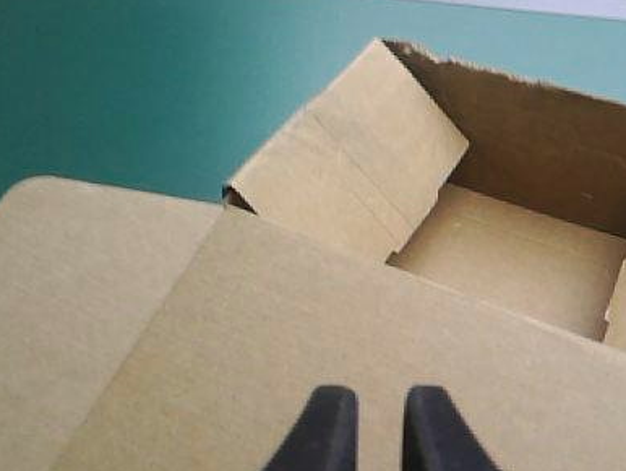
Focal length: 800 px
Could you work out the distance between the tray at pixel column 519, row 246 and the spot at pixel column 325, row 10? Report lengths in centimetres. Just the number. 33.4
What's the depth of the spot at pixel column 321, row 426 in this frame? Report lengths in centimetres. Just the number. 10.3
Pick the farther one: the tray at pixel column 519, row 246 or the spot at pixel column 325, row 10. spot at pixel column 325, row 10
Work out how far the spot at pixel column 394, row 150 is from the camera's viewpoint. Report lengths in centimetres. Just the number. 50.5
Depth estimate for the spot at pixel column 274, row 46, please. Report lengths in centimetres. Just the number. 70.8
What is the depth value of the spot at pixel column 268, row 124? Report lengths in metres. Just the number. 0.630
